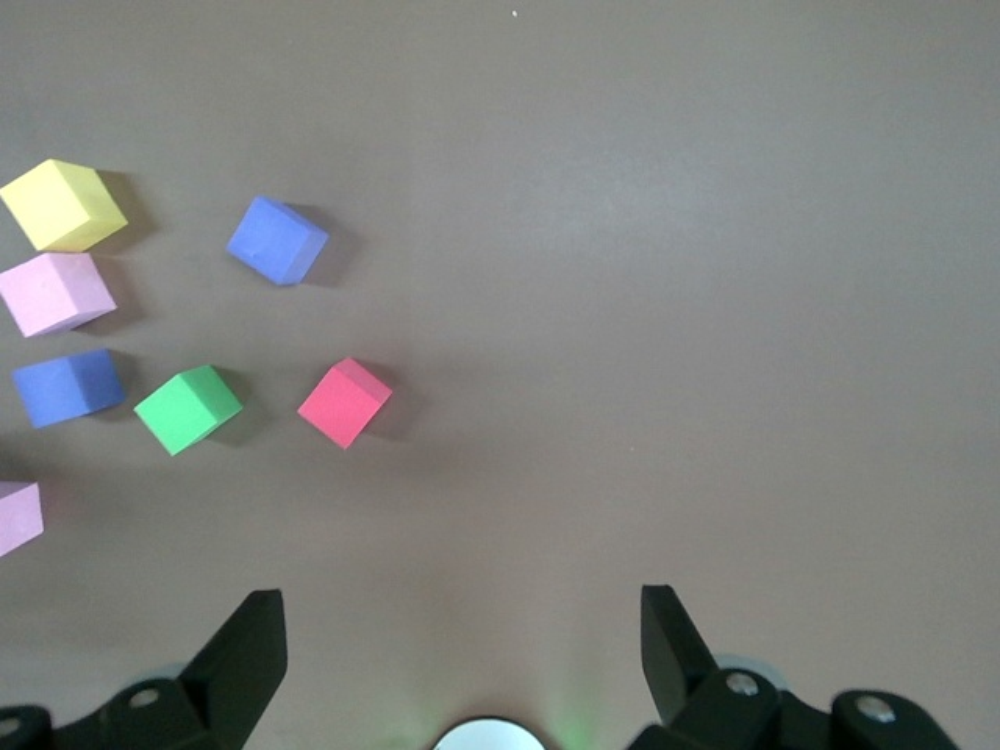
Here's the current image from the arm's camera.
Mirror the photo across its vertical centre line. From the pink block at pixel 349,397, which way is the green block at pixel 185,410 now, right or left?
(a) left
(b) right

(b) right

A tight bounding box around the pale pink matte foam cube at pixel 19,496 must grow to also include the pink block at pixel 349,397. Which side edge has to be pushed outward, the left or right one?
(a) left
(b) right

(b) right

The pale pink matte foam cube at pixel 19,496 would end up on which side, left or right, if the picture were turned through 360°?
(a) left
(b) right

(a) left

